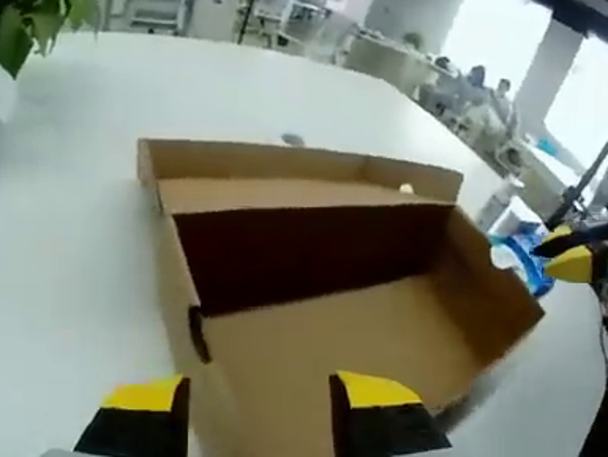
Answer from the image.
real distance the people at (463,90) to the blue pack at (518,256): 169 inches.
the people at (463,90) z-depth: 151 inches.
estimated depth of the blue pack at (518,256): 18 inches.
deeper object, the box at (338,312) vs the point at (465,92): The point at (465,92).
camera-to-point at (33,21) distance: 8 inches.
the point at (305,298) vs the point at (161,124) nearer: The point at (305,298).
